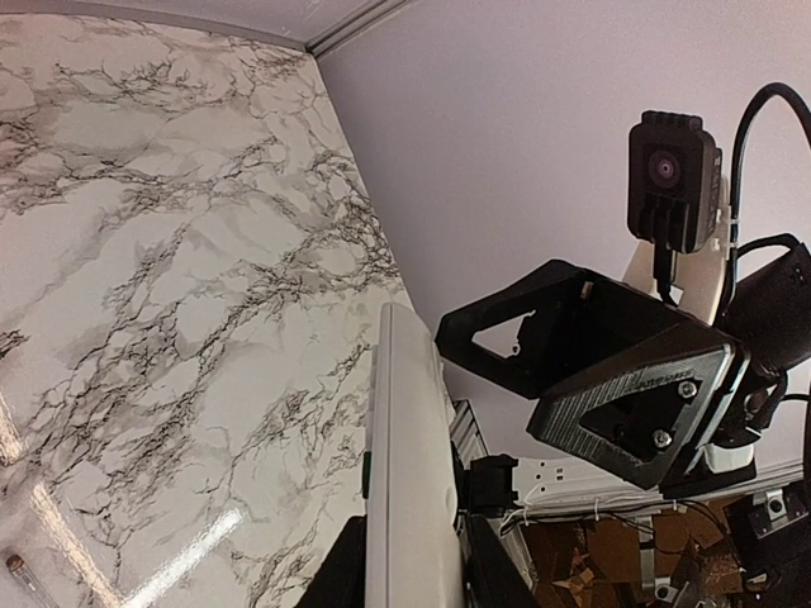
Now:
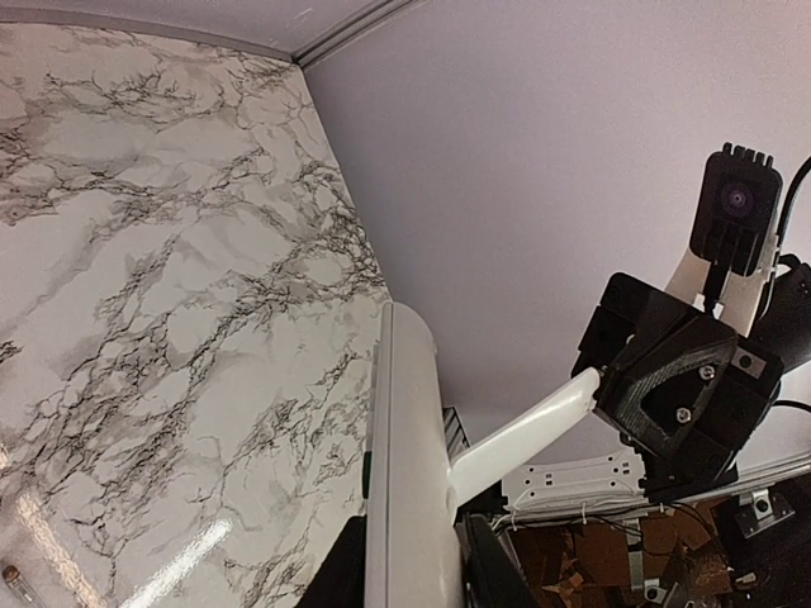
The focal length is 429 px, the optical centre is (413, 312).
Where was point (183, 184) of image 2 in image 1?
[194, 172]
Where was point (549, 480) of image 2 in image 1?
[560, 475]
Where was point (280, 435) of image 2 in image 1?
[290, 426]
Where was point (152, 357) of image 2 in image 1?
[161, 347]
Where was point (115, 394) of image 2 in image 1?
[123, 384]
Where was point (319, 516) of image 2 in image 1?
[329, 508]
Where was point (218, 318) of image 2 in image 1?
[229, 308]
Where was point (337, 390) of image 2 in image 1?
[349, 381]
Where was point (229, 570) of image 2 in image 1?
[236, 562]
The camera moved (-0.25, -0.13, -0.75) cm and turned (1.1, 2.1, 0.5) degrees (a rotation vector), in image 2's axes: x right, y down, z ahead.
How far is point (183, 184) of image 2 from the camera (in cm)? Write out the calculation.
Same point in image 1: (194, 172)
Lens distortion: too large to triangulate
Depth: about 40.2 cm
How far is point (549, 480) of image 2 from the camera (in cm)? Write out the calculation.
Same point in image 1: (560, 475)
Lens distortion: too large to triangulate
Depth: about 51.8 cm
